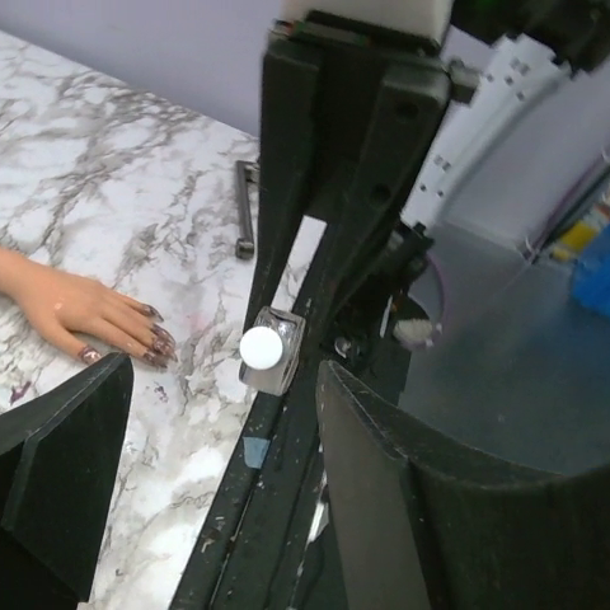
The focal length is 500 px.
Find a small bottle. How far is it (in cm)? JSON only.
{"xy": [272, 350], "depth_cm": 17.4}
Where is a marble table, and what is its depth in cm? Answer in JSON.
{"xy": [23, 153], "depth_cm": 68.7}
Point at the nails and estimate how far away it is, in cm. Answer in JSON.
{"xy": [155, 345], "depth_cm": 52.1}
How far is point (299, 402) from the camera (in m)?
0.538
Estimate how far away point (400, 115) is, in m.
0.172
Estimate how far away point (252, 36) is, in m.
0.762
